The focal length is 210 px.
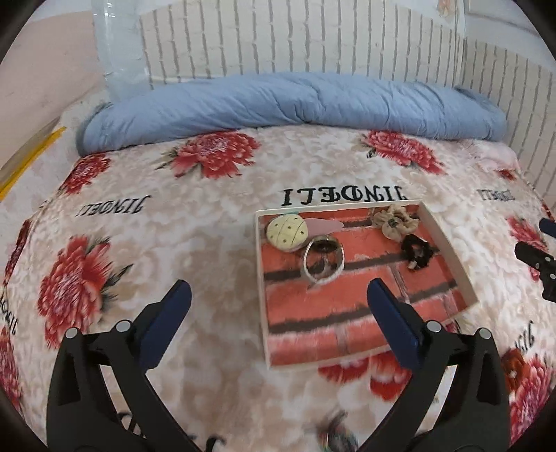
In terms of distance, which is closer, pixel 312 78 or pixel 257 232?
pixel 257 232

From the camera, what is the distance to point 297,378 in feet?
0.662

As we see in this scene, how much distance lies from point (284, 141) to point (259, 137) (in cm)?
8.3

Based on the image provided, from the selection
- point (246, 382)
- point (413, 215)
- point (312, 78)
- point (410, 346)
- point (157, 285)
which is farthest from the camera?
point (312, 78)

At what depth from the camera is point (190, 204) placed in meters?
0.408

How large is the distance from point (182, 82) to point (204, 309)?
1.082 metres

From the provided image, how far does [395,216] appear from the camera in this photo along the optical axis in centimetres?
35.2

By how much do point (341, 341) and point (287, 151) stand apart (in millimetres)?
460

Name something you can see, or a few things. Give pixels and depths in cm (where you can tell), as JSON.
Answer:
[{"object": "shallow white box", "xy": [446, 245], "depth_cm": 29.7}, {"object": "silver bangle", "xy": [323, 264]}, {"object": "rolled blue quilt", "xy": [295, 104], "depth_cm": 60.8}, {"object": "pink hair clip", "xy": [325, 224], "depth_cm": 34.6}, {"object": "beige scrunchie", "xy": [394, 219], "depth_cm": 34.5}, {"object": "cream blanket", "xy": [174, 243], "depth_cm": 34.0}]

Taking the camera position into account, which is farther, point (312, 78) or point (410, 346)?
point (312, 78)

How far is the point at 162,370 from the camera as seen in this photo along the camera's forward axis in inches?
7.70

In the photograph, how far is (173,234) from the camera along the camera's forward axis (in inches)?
13.94

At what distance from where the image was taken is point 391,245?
32.8 cm

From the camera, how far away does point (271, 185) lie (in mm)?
444

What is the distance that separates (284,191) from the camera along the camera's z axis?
0.430 m

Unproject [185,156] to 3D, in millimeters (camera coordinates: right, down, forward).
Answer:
(-262, -185, 554)

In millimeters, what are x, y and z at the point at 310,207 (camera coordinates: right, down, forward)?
(54, -22, 349)

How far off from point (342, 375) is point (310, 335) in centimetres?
6.8
